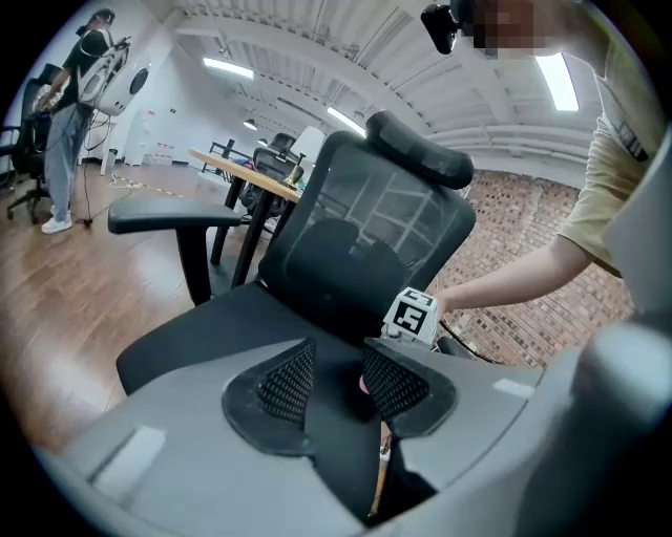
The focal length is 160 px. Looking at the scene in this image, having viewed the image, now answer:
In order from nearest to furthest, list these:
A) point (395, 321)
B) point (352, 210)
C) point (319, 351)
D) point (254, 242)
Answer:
1. point (395, 321)
2. point (319, 351)
3. point (352, 210)
4. point (254, 242)

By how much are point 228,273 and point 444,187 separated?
1330mm

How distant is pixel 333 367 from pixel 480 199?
2.40 meters

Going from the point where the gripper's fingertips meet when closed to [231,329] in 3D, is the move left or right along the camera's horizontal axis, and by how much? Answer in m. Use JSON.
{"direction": "left", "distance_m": 0.238}

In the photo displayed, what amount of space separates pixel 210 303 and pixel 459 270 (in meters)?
2.12

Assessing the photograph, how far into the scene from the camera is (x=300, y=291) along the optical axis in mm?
450

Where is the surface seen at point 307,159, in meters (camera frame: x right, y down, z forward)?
(-0.184, -0.593, 0.810)

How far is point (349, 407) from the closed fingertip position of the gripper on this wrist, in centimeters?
28.9

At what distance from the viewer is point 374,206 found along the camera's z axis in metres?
0.41

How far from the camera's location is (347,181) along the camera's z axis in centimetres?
41.7

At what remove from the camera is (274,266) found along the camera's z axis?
449 mm

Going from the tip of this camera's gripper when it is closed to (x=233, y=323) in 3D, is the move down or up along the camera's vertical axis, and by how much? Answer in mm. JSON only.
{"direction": "down", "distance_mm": 82}

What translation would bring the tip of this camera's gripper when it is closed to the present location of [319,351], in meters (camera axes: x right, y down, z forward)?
(-0.057, 0.171, 0.256)

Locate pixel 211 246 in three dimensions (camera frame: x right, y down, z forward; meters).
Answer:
(-1.111, -0.139, 1.163)

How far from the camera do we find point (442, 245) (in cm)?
40.4

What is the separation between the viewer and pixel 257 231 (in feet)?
2.47

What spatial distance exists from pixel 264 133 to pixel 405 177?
242.76 inches

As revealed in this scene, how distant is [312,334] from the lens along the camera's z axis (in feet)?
1.34

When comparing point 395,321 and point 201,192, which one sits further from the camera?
point 201,192

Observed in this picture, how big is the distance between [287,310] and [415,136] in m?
0.65

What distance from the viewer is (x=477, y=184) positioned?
1.60m

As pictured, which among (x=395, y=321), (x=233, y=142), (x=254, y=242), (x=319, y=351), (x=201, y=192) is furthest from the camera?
(x=233, y=142)

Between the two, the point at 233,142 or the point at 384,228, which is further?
the point at 233,142

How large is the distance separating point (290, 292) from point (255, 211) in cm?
50.6

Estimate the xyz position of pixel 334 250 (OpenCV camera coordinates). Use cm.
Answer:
(-1.3, -3.4, 42.2)

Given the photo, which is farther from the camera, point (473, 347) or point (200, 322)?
point (473, 347)

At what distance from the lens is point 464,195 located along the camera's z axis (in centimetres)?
169.9
